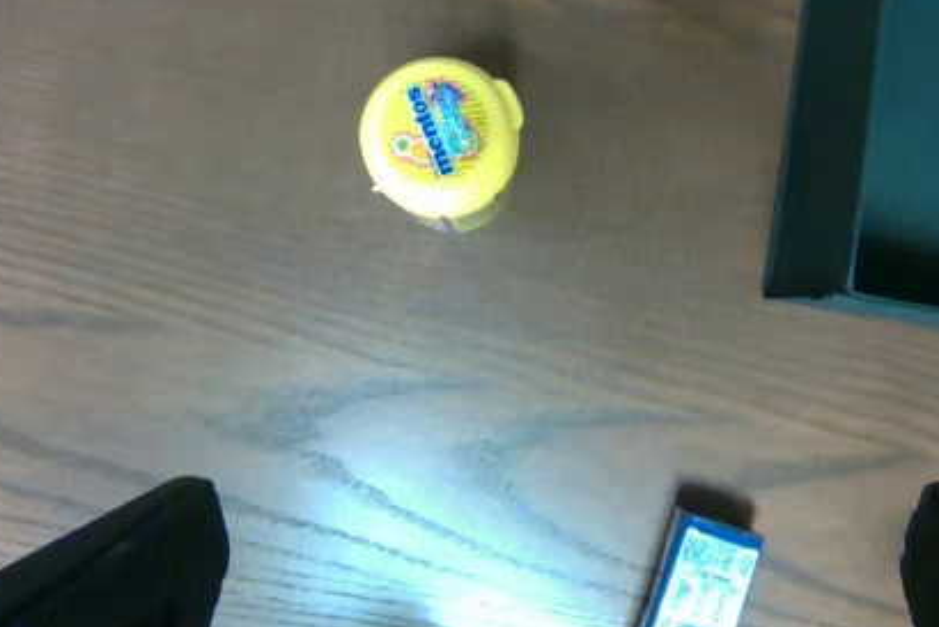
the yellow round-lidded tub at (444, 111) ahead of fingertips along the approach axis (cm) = 18.4
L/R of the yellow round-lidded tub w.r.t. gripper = left
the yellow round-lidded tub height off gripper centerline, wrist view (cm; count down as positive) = -0.4
